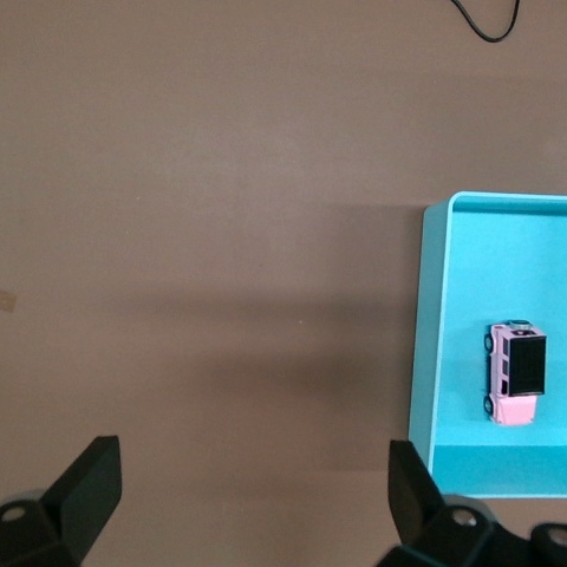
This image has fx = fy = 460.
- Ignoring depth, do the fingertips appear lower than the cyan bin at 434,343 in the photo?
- Yes.
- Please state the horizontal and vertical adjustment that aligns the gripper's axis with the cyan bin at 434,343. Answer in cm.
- Move the gripper 16.6cm right and 3.7cm down.
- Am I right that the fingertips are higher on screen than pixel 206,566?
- Yes.
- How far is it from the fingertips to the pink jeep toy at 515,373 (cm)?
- roughly 44.8cm
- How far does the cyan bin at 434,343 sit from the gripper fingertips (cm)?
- The gap is 35.5cm.
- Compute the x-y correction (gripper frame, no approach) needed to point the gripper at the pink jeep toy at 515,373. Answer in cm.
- Go 27.3cm right and 8.2cm down.
